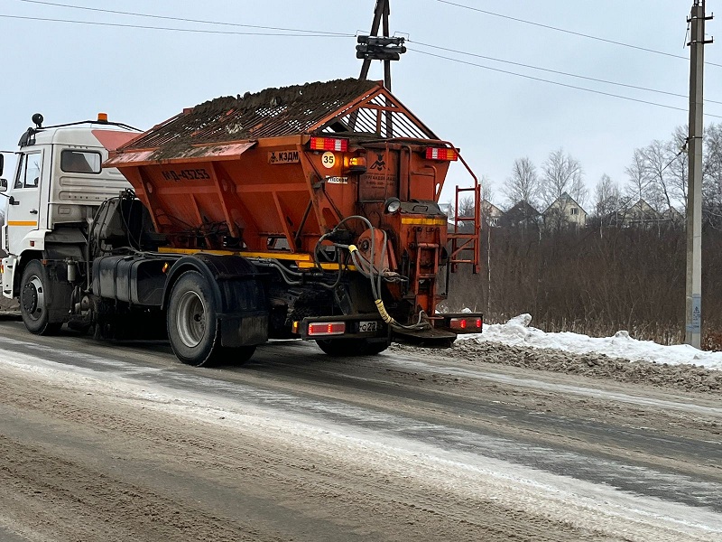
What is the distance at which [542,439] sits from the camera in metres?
7.07

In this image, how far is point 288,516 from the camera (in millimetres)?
5012

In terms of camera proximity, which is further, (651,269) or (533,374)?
(651,269)

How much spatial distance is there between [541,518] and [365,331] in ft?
15.9

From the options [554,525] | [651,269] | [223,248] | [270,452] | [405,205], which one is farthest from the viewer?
[651,269]

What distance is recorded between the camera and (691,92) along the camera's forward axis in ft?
46.5

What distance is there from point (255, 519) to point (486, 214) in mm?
29443

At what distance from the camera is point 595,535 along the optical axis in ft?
15.7

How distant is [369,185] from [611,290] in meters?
10.5

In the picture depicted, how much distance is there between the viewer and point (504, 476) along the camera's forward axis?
5.89m

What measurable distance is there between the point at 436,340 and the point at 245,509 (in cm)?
501

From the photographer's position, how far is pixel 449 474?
591 cm

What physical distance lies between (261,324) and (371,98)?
282 centimetres

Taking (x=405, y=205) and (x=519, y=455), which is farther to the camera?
(x=405, y=205)

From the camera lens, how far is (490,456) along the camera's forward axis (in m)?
6.43

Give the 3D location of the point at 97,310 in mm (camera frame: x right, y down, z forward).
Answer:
(-3698, 552, 12906)

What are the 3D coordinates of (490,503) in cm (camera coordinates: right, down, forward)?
(75, 134, 531)

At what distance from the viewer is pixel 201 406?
807 cm

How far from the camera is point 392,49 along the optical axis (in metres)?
25.3

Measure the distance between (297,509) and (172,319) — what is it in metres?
6.24

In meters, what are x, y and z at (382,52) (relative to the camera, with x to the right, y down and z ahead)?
(0.59, -6.01, 25.33)

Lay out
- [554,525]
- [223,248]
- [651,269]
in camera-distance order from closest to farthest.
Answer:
[554,525] → [223,248] → [651,269]

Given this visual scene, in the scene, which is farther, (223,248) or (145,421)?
(223,248)
